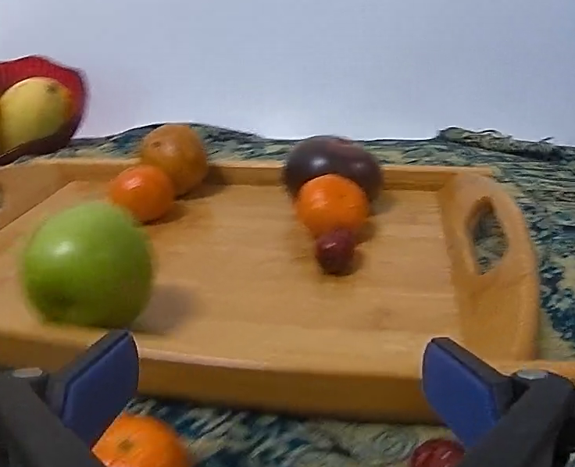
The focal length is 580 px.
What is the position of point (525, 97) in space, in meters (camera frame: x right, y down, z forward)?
(0.329, -0.185, 0.742)

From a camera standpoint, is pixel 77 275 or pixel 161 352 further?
pixel 77 275

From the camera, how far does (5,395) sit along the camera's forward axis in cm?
8.1

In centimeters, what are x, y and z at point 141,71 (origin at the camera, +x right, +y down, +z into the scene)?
(-21.3, -23.4, 80.5)

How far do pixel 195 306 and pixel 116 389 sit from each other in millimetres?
171

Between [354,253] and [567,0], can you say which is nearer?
[354,253]

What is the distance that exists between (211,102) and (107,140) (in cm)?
17.6

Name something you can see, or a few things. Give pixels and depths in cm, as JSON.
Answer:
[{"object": "tangerine", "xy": [141, 451], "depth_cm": 17.4}]

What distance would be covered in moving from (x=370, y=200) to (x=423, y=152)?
25.7cm

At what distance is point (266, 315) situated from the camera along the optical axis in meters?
0.27

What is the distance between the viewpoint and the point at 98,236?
0.798 feet

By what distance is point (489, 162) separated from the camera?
56.1cm

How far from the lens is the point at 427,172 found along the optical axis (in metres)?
0.42

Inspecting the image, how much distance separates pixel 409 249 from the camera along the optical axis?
0.33 meters

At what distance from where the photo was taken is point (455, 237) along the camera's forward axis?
336mm

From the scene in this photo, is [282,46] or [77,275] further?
[282,46]

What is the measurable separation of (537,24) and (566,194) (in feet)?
1.22

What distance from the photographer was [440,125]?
0.77 metres
